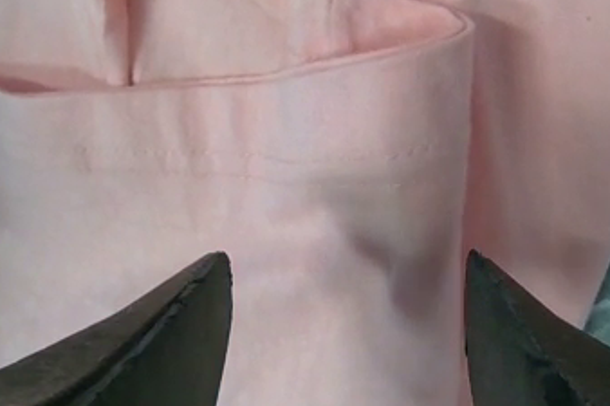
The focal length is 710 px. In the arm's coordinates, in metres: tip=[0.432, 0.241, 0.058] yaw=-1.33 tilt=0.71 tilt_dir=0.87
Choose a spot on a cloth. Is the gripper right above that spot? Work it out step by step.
Cloth: at (332, 18)
Where the gripper would land: (375, 245)
Error right in the picture: about -0.015 m
Error up in the picture: about 0.049 m
Picture right, in the arm's axes = (cos(yaw), sin(yaw)) = (cos(-1.33), sin(-1.33)) = (0.238, -0.971)
Picture up, in the arm's axes = (-sin(yaw), cos(yaw)) = (0.971, 0.238)
Move = error right * picture right + error up * picture up = -0.015 * (0.238, -0.971) + 0.049 * (0.971, 0.238) = (0.044, 0.026) m
Target = tip + move = (0.432, 0.241) + (0.044, 0.026) = (0.476, 0.267) m
Distance to move = sqrt(0.044^2 + 0.026^2) = 0.051 m
Lined up (within 0.02 m)? 0.051 >= 0.02, so no
